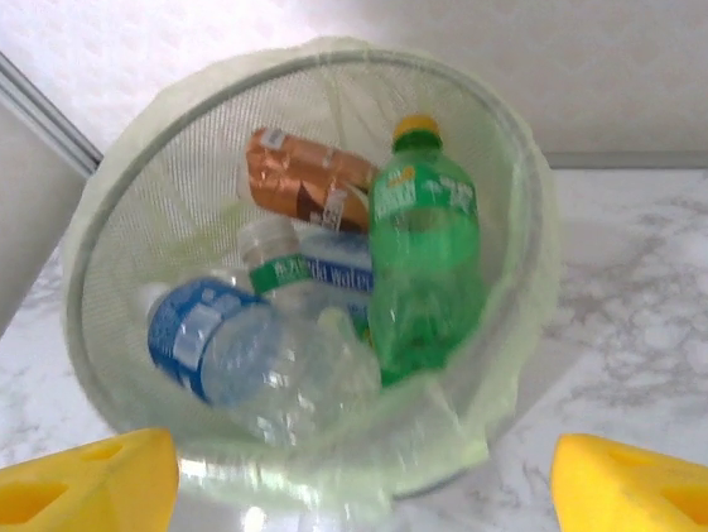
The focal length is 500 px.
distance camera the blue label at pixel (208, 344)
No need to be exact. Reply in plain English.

25 centimeters.

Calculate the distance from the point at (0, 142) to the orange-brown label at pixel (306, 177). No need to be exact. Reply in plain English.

approx 66 centimeters

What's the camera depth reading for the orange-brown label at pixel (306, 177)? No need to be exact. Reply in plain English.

The camera is 32 centimeters from the orange-brown label at pixel (306, 177).

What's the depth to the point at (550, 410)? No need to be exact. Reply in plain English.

About 44 centimeters.

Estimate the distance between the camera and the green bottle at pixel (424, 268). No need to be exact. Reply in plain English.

Approximately 24 centimeters.

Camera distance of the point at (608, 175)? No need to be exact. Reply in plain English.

Estimated at 55 centimeters.

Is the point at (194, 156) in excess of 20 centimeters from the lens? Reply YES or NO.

YES

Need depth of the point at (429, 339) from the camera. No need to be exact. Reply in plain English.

Somewhere near 23 centimeters.

